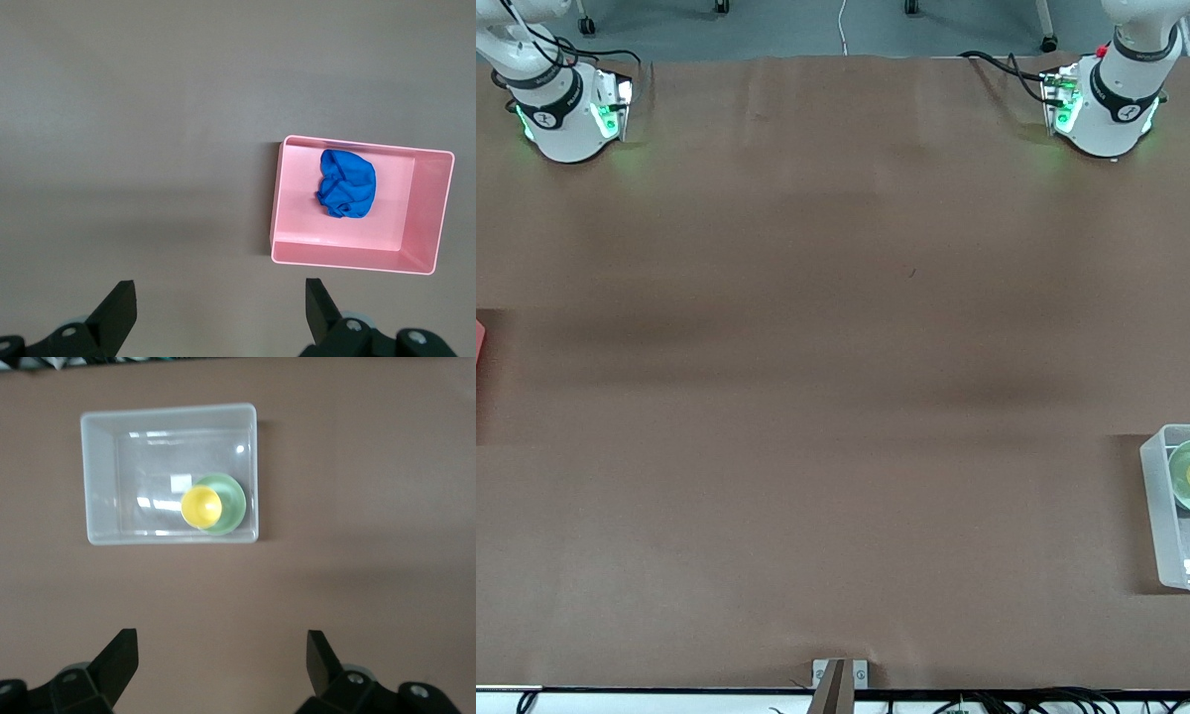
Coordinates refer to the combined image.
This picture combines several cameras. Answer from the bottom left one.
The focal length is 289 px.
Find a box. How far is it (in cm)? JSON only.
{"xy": [101, 476], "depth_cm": 58.3}
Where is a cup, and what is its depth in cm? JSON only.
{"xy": [202, 506], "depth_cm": 50.6}
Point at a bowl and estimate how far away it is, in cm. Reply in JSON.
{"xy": [233, 501], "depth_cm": 55.4}
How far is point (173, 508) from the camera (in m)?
0.623
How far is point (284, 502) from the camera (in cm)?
60.6
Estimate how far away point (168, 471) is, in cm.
61.8
